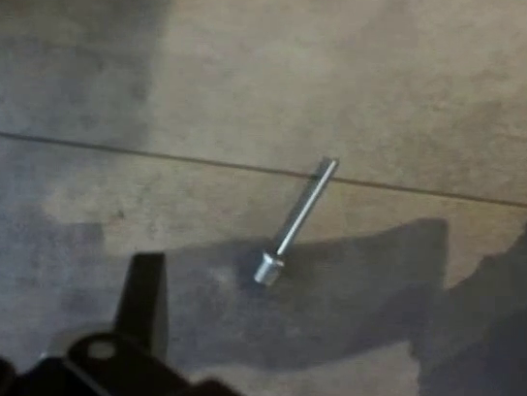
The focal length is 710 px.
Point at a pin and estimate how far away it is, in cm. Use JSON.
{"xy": [306, 208], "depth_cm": 18.8}
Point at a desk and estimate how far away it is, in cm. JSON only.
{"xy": [419, 89], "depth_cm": 17.8}
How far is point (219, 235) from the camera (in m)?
0.19
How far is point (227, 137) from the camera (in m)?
0.18
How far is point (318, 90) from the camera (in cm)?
17.7
